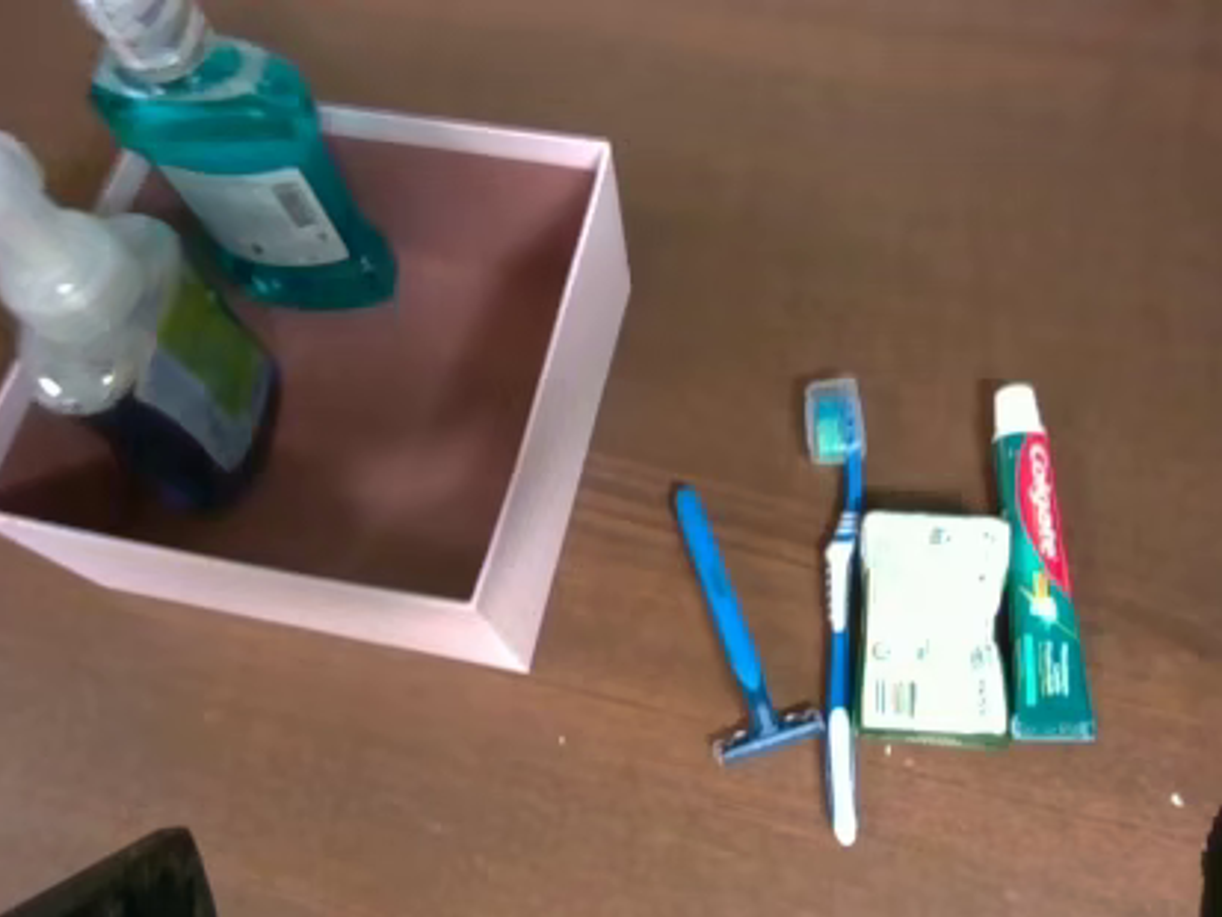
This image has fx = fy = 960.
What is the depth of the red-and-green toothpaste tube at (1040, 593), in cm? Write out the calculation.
True size ≈ 14.6 cm
Opposite edges: (1022, 384), (1054, 741)
Size in the image = √((1054 - 1022)² + (741 - 384)²) = 358 px
Distance = focal length · true size / size in the image = 960 · 14.6 / 358 = 39.2 cm
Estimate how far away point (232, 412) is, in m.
0.398
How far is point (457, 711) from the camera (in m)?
0.386
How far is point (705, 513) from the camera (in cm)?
41.1
